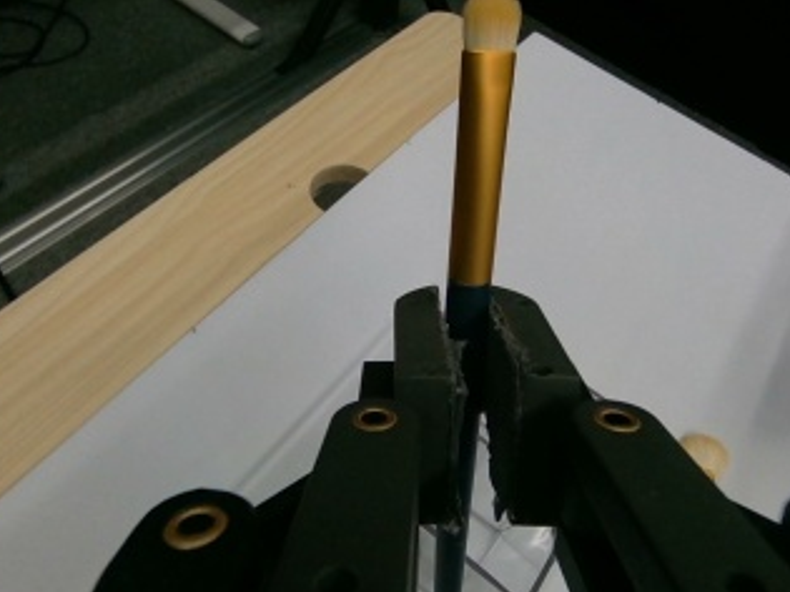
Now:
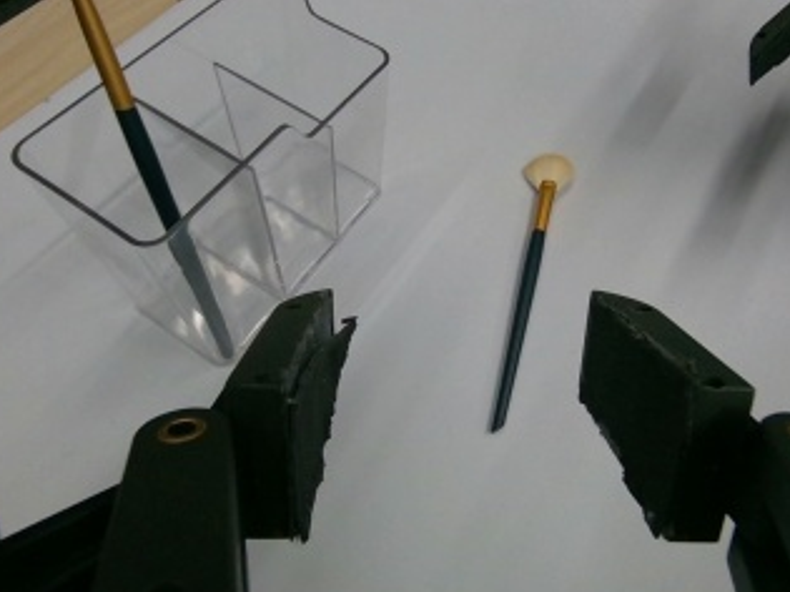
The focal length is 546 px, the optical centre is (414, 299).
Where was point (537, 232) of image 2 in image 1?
hidden
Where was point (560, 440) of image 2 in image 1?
out of view
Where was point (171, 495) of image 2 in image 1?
on the gripper
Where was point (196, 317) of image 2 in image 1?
out of view
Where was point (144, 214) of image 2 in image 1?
hidden
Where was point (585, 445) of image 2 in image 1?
out of view
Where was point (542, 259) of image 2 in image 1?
hidden
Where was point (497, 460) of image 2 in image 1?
out of view
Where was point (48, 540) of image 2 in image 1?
on the gripper
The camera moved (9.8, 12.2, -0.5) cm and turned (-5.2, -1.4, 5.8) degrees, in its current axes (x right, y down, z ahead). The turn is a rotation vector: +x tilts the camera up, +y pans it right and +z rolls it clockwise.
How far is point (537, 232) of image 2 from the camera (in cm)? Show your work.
In image 1: hidden, so can't triangulate
Depth by eye ~ 28.7 cm
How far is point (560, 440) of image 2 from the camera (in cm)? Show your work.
In image 1: out of view, so can't triangulate
Depth by eye ~ 24.5 cm
